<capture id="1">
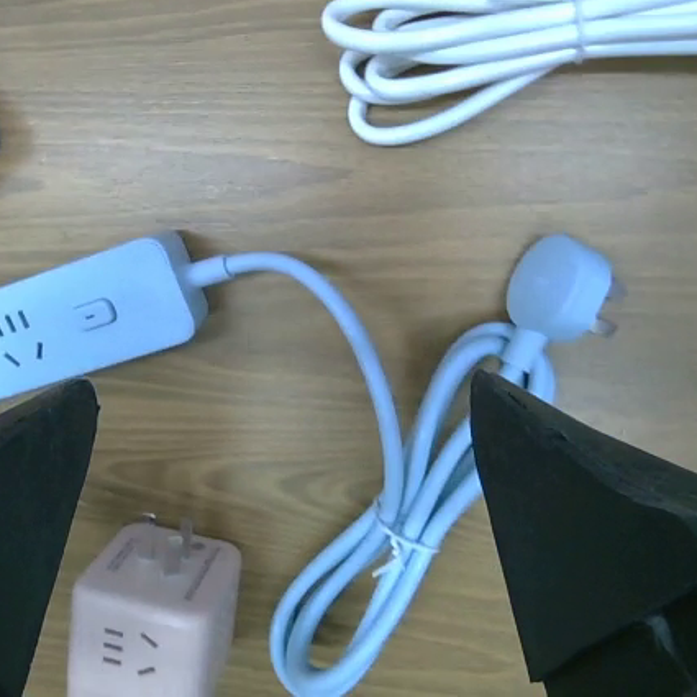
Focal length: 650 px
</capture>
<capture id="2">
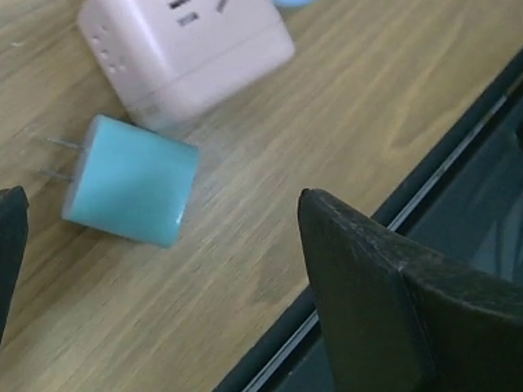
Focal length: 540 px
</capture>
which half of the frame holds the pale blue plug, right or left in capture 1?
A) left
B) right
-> B) right
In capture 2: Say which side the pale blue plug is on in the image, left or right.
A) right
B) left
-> B) left
